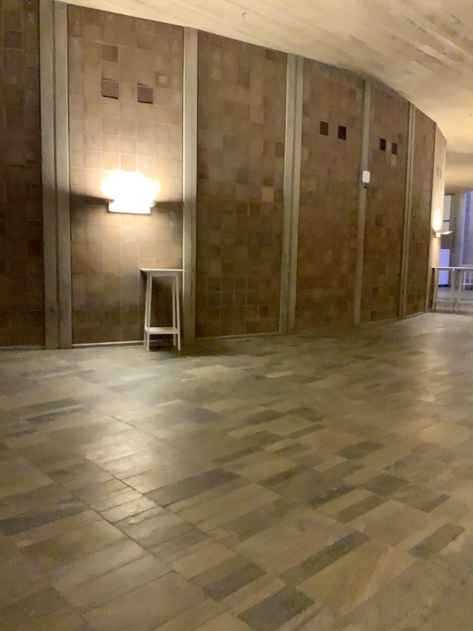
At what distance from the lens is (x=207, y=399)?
4.97 m

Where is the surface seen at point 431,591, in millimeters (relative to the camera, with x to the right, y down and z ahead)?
(824, 1191, 2209)

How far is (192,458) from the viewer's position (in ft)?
11.8

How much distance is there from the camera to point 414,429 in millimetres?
4215

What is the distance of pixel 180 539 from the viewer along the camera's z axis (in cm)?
257

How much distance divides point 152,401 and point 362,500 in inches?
93.7

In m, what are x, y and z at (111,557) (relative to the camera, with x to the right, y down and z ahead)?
(-0.57, 1.14, 2.42)

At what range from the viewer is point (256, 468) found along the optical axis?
3451 mm

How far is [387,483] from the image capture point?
10.7 feet

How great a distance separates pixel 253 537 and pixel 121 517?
0.72m

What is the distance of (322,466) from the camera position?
350 cm

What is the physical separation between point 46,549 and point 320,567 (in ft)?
4.18

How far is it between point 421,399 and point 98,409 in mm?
2989

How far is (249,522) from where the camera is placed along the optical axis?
2.74 metres

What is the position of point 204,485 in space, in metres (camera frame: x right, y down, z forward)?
(-0.19, 1.07, 3.18)

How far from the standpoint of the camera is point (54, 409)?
4578 millimetres
